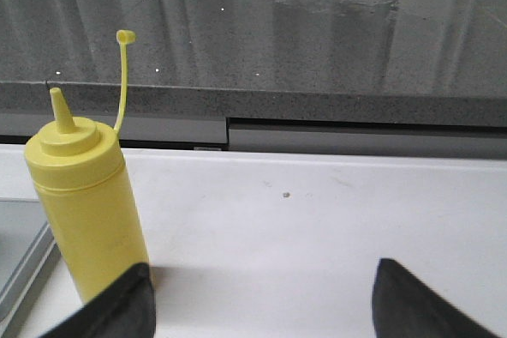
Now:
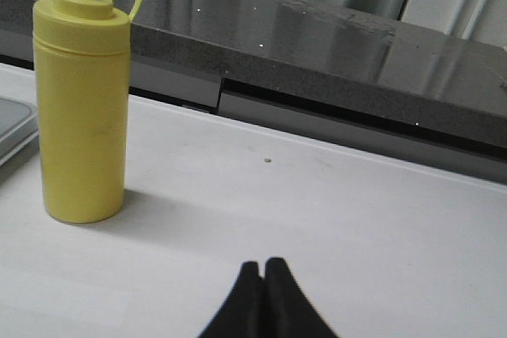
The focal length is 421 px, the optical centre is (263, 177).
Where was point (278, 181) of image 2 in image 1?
[300, 218]
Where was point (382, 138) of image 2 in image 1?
[399, 140]
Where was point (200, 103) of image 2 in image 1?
[210, 142]
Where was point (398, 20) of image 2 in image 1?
out of view
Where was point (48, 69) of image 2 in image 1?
[53, 207]
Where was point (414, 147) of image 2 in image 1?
[435, 143]
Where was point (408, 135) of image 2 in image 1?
[426, 131]
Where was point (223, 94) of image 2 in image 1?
[230, 130]
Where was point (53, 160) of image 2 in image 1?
[79, 275]
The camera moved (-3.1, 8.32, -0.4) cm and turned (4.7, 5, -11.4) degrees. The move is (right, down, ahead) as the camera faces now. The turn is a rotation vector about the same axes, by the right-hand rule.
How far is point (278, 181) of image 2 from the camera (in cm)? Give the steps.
Same point in image 1: (300, 218)
Lens distortion: small
With the camera's turn undone = (300, 218) rotated by (-4.7, -5, 11.4) degrees = (251, 256)
Parallax in y = 256 - 181 = 75 px
Pixels from centre = 256 - 177 = 79 px
Depth = (focal length × move down - pixels from centre × move ahead) / parallax = (421 × 8.32 - 79 × (-0.4)) / 75 = (3502.72 - (-31.6)) / 75 = 3534.32 / 75 = 47.1 cm
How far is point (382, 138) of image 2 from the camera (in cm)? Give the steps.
Same point in image 1: (399, 140)
Lens distortion: small
With the camera's turn undone = (399, 140) rotated by (-4.7, -5, 11.4) degrees = (361, 198)
Parallax in y = 198 - 138 = 60 px
Pixels from centre = 198 - 177 = 21 px
Depth = (focal length × move down - pixels from centre × move ahead) / parallax = (421 × 8.32 - 21 × (-0.4)) / 60 = (3502.72 - (-8.4)) / 60 = 3511.12 / 60 = 58.5 cm
